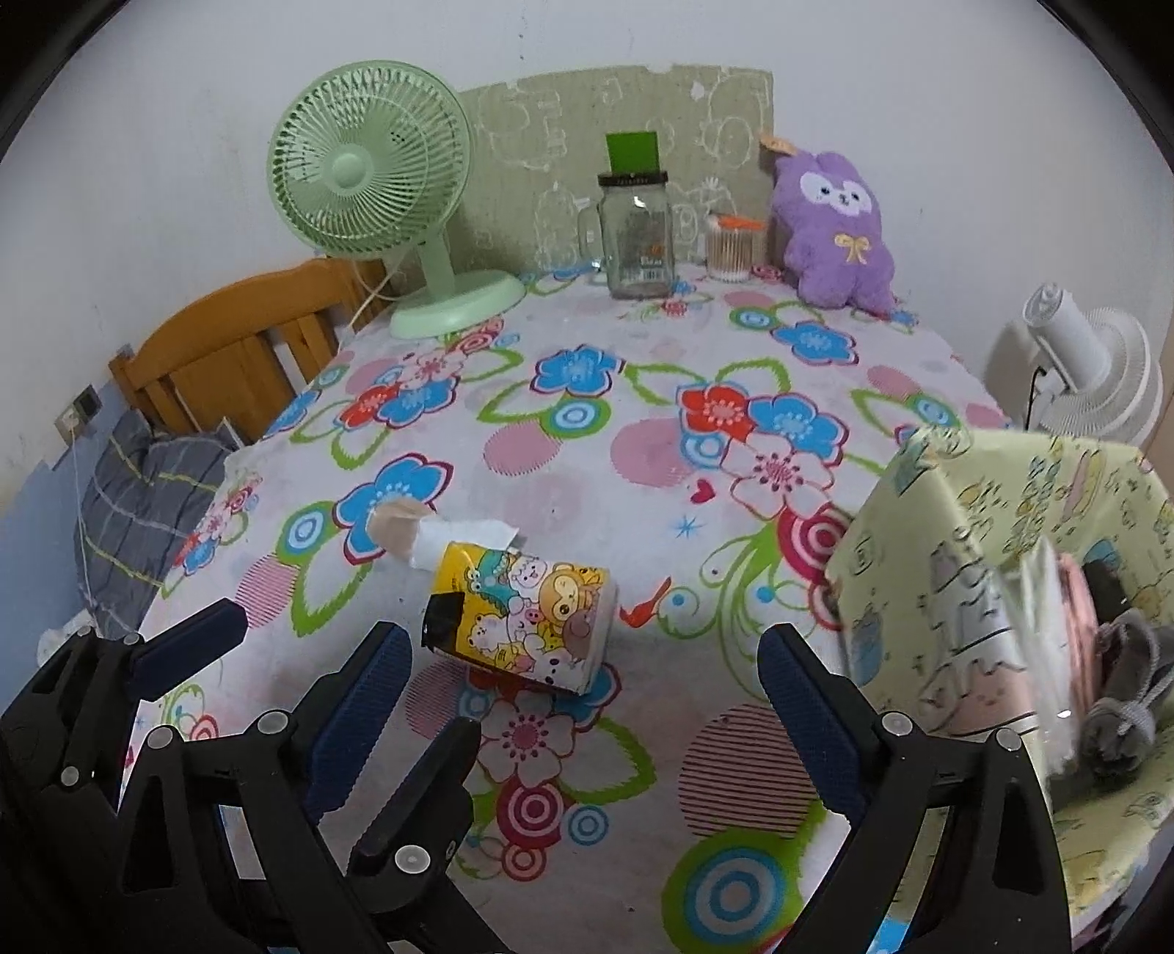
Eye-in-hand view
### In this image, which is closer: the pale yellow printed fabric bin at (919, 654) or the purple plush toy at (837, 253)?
pale yellow printed fabric bin

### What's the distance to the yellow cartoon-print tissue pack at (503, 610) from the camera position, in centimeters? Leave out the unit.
17.6

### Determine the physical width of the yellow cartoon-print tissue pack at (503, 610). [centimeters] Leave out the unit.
4.8

